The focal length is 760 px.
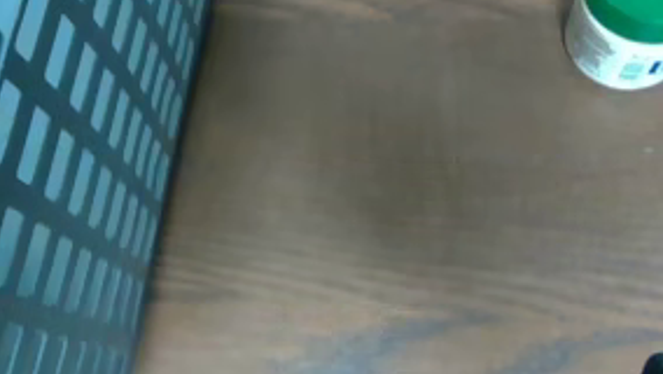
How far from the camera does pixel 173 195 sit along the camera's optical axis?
0.458 m

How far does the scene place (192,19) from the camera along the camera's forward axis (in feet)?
1.450

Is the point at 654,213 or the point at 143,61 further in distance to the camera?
the point at 654,213

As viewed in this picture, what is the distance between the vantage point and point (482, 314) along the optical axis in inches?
16.70

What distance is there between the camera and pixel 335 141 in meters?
0.457

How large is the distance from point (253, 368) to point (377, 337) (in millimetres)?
70

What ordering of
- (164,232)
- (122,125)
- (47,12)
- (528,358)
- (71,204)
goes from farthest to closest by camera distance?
(164,232) → (528,358) → (122,125) → (71,204) → (47,12)

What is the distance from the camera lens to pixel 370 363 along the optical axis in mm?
423

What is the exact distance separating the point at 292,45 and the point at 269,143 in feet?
0.218

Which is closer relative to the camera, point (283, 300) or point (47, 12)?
point (47, 12)

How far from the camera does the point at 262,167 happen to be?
1.502 ft

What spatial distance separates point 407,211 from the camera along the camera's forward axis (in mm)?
442

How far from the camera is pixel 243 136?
46.4 cm

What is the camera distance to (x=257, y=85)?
0.472m

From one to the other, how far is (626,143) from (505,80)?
75 millimetres

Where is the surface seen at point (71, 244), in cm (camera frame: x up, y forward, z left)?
(-2.2, 28.9, 10.1)

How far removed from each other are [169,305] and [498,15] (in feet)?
0.865

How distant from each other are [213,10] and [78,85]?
23.3cm

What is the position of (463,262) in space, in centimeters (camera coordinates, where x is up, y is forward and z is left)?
(-4.1, 43.2, -7.1)

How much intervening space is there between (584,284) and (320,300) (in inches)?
5.58

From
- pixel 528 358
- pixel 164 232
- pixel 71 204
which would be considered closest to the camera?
pixel 71 204

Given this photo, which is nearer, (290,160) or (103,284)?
(103,284)

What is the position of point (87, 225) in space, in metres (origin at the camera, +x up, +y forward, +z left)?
(-0.016, 0.305, 0.100)
